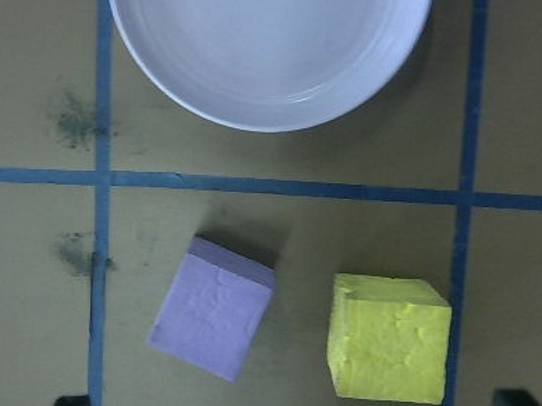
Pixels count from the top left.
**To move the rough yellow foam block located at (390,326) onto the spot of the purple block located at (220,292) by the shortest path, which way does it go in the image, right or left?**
Left.

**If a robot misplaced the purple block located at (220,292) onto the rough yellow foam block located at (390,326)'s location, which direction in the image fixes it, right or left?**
Left.

